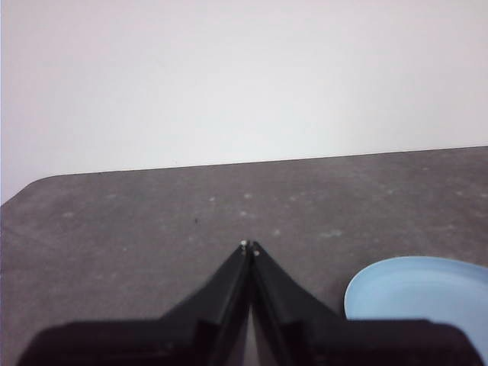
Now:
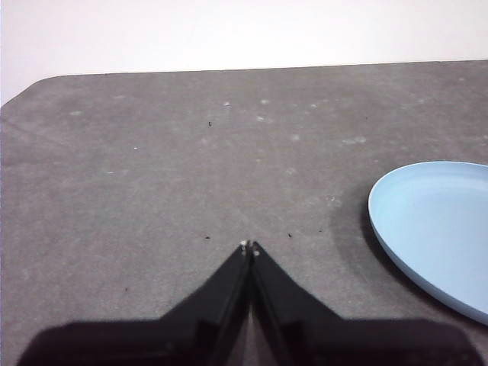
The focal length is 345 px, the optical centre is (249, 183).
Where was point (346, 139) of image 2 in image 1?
[323, 232]
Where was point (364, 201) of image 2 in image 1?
[341, 298]
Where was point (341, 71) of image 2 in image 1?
[317, 163]
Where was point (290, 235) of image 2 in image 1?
hidden
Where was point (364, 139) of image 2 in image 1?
[339, 232]
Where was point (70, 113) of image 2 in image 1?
[63, 215]
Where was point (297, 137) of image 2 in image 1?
[278, 232]
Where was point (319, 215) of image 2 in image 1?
hidden
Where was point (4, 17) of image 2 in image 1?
[6, 125]
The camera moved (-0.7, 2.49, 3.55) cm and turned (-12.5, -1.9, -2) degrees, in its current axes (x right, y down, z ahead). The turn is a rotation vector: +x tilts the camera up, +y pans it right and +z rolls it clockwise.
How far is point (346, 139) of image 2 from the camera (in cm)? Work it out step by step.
Match in image 1: (323, 232)
Lens distortion: small
Without the rotation = (323, 232) rotated by (12.5, 1.9, 2) degrees = (334, 159)
Parallax in y = 159 - 139 = 20 px
Pixels from centre = 159 - 183 = -24 px
Depth = (focal length × move down - pixels from centre × move ahead) / parallax = (345 × 2.49 - (-24) × 3.55) / 20 = (859.05 - (-85.2)) / 20 = 944.25 / 20 = 47.2 cm
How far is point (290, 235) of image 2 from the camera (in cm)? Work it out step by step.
Match in image 1: hidden, so can't triangulate
Estimated depth ≈ 30.5 cm
